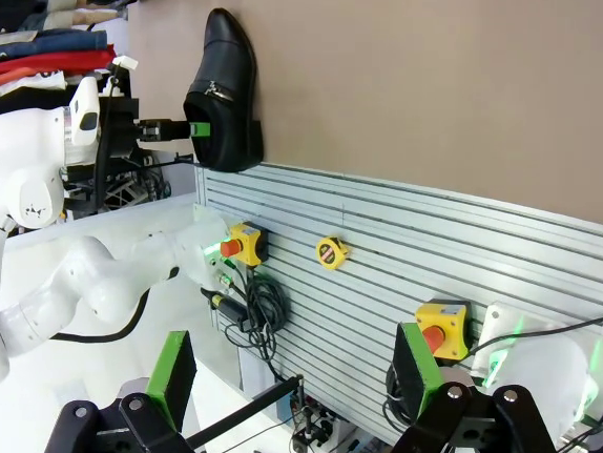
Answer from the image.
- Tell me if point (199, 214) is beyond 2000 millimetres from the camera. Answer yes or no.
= no
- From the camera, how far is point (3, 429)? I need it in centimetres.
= 132.5
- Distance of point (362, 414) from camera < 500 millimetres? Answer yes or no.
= no
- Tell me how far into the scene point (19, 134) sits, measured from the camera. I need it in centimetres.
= 40.3
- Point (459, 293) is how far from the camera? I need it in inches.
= 21.9
